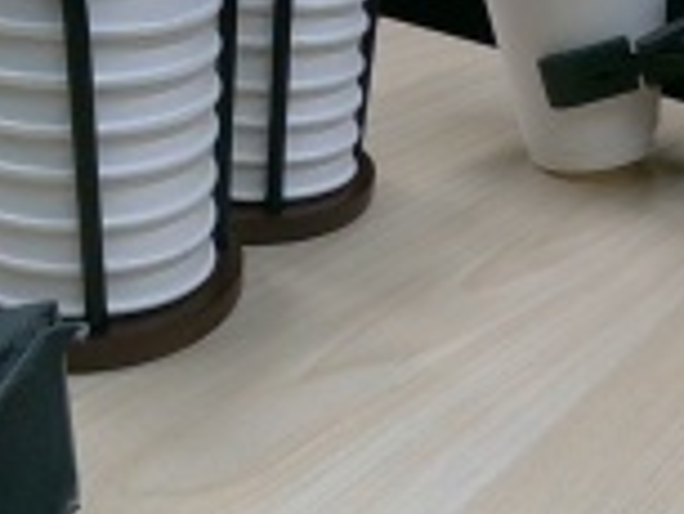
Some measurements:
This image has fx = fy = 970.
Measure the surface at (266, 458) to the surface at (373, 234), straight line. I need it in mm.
143 millimeters
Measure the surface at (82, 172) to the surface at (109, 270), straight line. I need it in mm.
35 millimeters
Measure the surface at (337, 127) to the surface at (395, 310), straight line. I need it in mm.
85 millimeters
